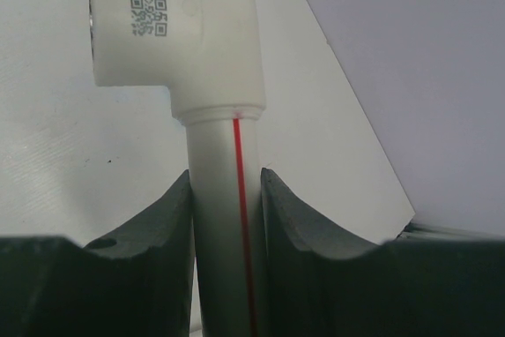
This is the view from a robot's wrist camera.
the white tee fitting near 176,28 side relative to gripper (left/right): Left.
